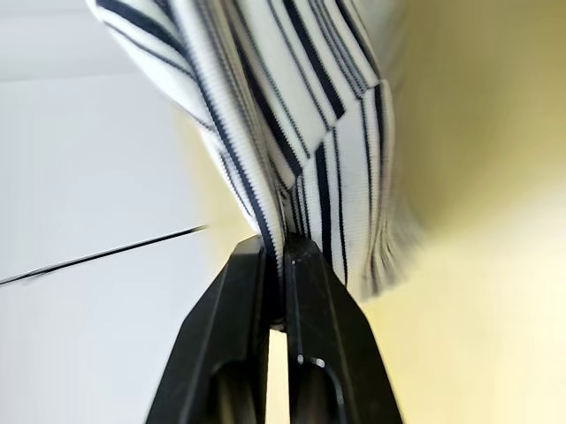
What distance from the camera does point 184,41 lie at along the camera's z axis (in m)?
0.067

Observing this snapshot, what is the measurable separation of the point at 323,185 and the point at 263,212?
2.4 cm

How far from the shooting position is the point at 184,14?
65mm

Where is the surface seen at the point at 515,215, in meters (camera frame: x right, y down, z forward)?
(0.089, -0.005, 0.104)

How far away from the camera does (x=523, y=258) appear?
0.341ft

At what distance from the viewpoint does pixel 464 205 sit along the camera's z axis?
4.66 inches

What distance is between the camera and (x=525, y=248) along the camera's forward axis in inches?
4.06

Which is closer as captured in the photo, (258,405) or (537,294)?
(258,405)

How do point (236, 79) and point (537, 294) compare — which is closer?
point (236, 79)

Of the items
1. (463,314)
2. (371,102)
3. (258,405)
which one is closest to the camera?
(258,405)

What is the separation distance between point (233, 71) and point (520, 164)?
0.349 feet

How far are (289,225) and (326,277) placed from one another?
2.7cm

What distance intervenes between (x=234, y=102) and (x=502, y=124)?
0.330 feet

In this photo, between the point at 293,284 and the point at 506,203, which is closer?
the point at 293,284

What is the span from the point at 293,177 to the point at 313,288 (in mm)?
38

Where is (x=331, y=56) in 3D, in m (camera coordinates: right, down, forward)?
(0.014, -0.054, 0.084)

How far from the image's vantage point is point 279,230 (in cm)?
7.8

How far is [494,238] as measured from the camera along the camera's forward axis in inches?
4.39

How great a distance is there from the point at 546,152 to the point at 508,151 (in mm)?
12

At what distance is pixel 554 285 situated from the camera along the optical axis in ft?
0.318

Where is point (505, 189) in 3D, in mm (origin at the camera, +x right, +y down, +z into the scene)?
(86, -15, 105)

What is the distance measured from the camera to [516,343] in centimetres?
11.2

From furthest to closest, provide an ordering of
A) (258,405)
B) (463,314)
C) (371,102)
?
(463,314), (371,102), (258,405)
